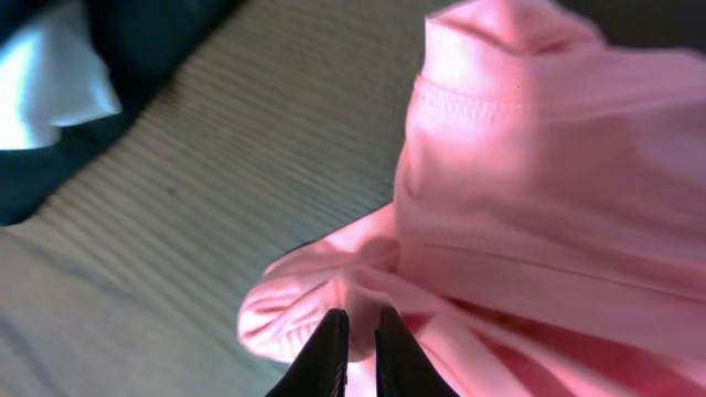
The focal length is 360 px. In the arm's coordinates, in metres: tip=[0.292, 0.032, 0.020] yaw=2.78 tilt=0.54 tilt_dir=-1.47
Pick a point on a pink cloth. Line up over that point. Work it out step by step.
Pink cloth: at (531, 253)
Spot straight below the gripper: (376, 297)
Error right in the picture ~ 0.048 m
Error up in the picture ~ 0.019 m
Picture right, in the arm's axes = (cos(yaw), sin(yaw)) = (cos(2.78), sin(2.78)) = (-0.935, 0.354)
Picture up, in the arm's axes = (-sin(yaw), cos(yaw)) = (-0.354, -0.935)
Move = error right * picture right + error up * picture up = 0.048 * (-0.935, 0.354) + 0.019 * (-0.354, -0.935) = (-0.052, -0.001) m
New position = tip + move = (0.292, 0.032) + (-0.052, -0.001) = (0.240, 0.031) m
Distance to move = sqrt((-0.052)**2 + (-0.001)**2) = 0.052 m
Lined up to begin with (within 0.02 m)? 0.052 >= 0.02, so no
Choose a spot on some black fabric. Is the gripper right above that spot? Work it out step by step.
Black fabric: at (148, 32)
Spot straight below the gripper: (376, 297)
Error right in the picture ~ -0.078 m
Error up in the picture ~ 0.092 m
Picture right, in the arm's axes = (cos(yaw), sin(yaw)) = (cos(2.78), sin(2.78)) = (-0.935, 0.354)
Picture up, in the arm's axes = (-sin(yaw), cos(yaw)) = (-0.354, -0.935)
Move = error right * picture right + error up * picture up = -0.078 * (-0.935, 0.354) + 0.092 * (-0.354, -0.935) = (0.040, -0.114) m
New position = tip + move = (0.292, 0.032) + (0.040, -0.114) = (0.332, -0.082) m
Distance to move = sqrt(0.040**2 + (-0.114)**2) = 0.121 m
Lined up (within 0.02 m)? 0.121 >= 0.02, so no
